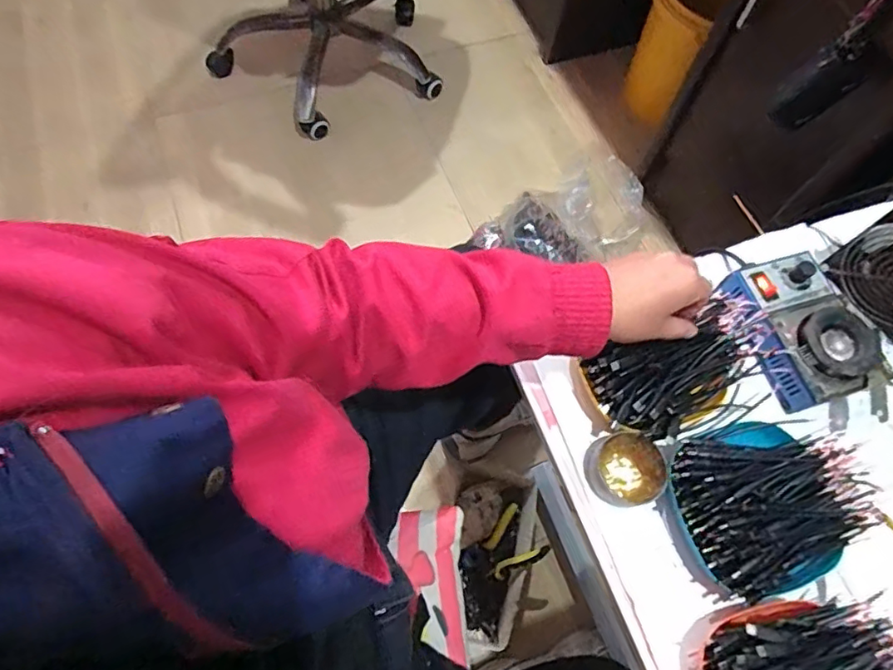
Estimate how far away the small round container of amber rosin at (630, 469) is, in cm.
50.2
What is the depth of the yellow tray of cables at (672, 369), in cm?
51.2
